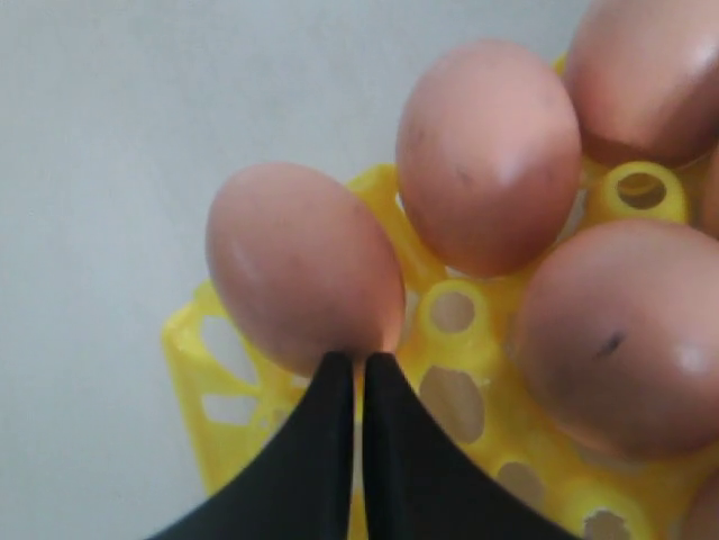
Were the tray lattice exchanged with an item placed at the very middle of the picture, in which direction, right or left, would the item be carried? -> left
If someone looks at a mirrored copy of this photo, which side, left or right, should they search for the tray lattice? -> right
